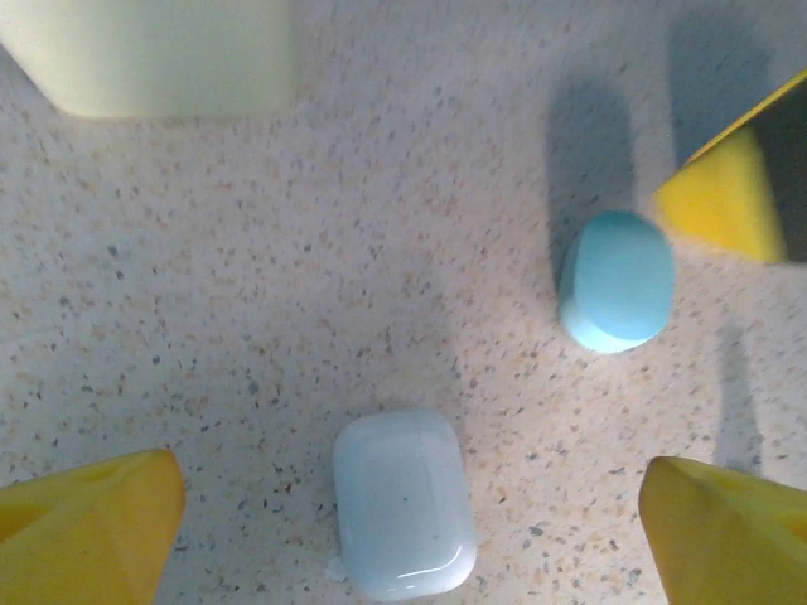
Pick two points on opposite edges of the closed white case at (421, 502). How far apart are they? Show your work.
Physical size ≈ 4.4 cm
Opposite edges: (337, 512), (468, 497)
Size in pixels = sqrt((468 - 337)^2 + (512 - 497)^2) = 132 px
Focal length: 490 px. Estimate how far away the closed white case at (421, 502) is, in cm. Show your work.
Distance from the camera = focal length * physical size / size in pixels = 490 * 4.4 / 132 = 16.3 cm
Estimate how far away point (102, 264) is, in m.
0.200
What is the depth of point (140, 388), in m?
0.184
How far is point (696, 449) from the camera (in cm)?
19.6
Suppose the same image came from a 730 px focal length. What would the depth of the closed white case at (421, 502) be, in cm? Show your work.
Distance from the camera = focal length * physical size / size in pixels = 730 * 4.4 / 132 = 24.3 cm
